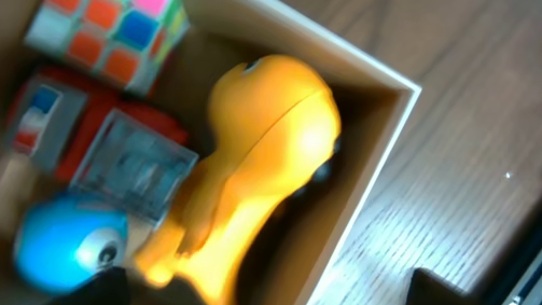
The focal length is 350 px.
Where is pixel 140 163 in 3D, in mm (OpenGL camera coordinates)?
(-59, -5, -156)

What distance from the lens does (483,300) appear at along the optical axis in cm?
27.5

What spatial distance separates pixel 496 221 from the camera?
27.7cm

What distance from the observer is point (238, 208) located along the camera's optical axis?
0.540 feet

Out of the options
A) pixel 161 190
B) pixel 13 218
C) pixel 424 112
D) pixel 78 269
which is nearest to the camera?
pixel 161 190

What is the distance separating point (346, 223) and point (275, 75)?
7.2 centimetres

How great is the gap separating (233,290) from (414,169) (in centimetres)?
16.0

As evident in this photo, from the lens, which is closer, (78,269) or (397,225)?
(78,269)

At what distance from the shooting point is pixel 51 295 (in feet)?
0.639

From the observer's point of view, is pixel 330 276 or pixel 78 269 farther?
pixel 330 276

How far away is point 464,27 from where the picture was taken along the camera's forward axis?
0.264m

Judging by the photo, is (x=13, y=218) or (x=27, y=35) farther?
(x=13, y=218)

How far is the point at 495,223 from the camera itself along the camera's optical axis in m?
0.277

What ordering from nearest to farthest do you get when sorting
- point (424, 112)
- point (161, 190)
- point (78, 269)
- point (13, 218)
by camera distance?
point (161, 190) < point (78, 269) < point (13, 218) < point (424, 112)

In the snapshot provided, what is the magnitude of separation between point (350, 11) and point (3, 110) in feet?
0.740

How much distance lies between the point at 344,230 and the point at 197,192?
0.235ft

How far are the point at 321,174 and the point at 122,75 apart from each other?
0.367 ft

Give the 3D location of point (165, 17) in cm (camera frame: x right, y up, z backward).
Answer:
(-5.4, 6.9, -17.9)

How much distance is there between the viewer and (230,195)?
0.531 ft

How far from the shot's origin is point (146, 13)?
175 mm

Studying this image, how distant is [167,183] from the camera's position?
158 millimetres

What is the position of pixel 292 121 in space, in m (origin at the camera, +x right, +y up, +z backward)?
(0.009, 0.014, -0.154)

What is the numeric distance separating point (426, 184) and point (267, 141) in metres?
0.166
